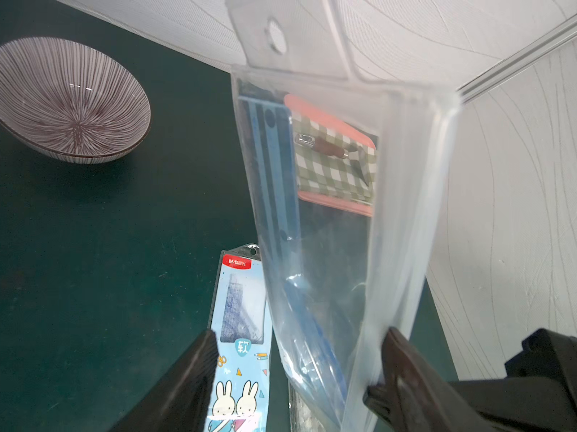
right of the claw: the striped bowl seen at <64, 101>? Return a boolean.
False
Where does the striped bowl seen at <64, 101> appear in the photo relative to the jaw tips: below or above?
In the photo, the striped bowl seen at <64, 101> is above the jaw tips.
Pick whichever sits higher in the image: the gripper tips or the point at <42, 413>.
The gripper tips are higher in the image.
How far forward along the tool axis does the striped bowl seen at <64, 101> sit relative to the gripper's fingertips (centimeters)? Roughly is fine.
About 19 centimeters along the axis.
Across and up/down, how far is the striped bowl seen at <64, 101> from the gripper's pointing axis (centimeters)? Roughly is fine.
Move the gripper 23 centimeters to the left and 7 centimeters up.
